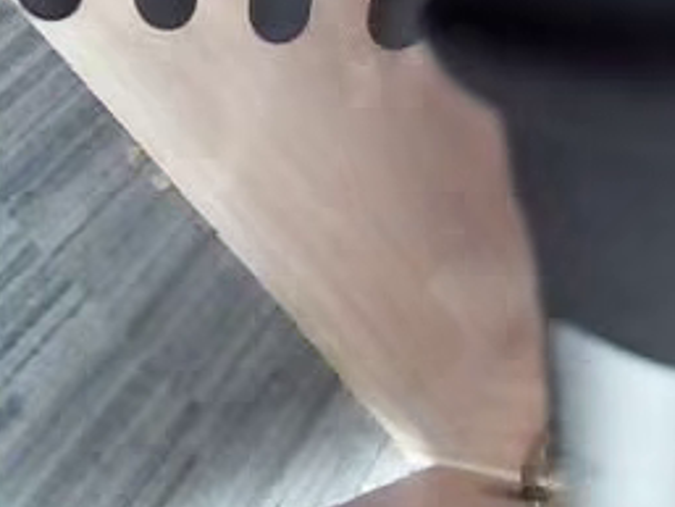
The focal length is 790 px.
Operator: Camera-to-point (334,376) range?
(A) 74.1 centimeters
(B) 37.5 centimeters
(C) 146.3 centimeters
Robot: A
Operator: Which one's nearer, point (547,235) or point (350,355)?
(A) point (547,235)
(B) point (350,355)
Robot: A
Operator: Judging by depth only, is point (458,337) nearer to the viewer than point (626,295)?
(A) Yes
(B) No
Robot: B
Operator: What's the depth of point (169,140) in this frame?
(A) 15.8 centimeters
(B) 61.3 centimeters
(C) 120.7 centimeters
(D) 31.2 centimeters
Robot: B
Operator: Estimate depth: point (369,413).
(A) 159.6 centimeters
(B) 76.4 centimeters
(C) 333.6 centimeters
Robot: B
Operator: Checking: how far is point (350,355) from point (169,140)?
(A) 53.6 centimeters
(B) 27.1 centimeters
(C) 13.6 centimeters
(D) 106.4 centimeters
Robot: B
